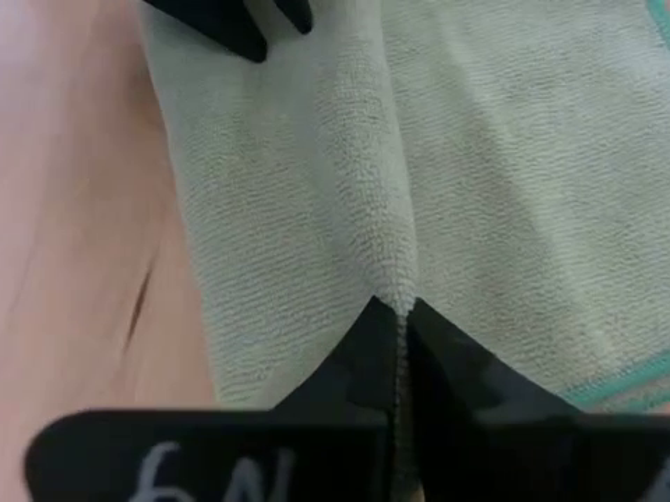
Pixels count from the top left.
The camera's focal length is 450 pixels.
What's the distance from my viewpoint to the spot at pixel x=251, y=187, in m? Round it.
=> Depth: 0.15 metres.
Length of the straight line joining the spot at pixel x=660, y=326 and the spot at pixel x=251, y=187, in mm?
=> Looks like 140 millimetres.
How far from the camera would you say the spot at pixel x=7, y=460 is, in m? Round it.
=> Approximately 0.16 metres.
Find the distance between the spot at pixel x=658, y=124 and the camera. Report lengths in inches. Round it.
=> I'd say 6 inches.
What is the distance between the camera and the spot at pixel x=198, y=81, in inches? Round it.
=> Depth: 7 inches.
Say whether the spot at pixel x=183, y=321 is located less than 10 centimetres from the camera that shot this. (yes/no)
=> No
